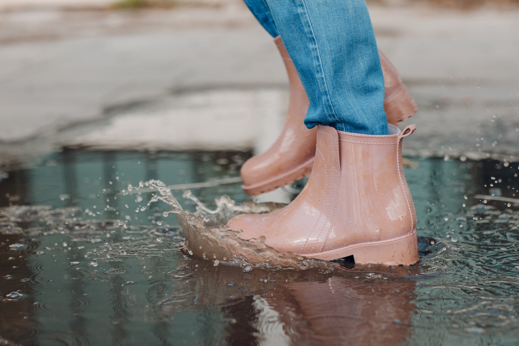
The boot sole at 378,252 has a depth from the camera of 126 cm.
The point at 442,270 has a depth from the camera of 123 cm.
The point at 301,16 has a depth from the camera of 121 cm.
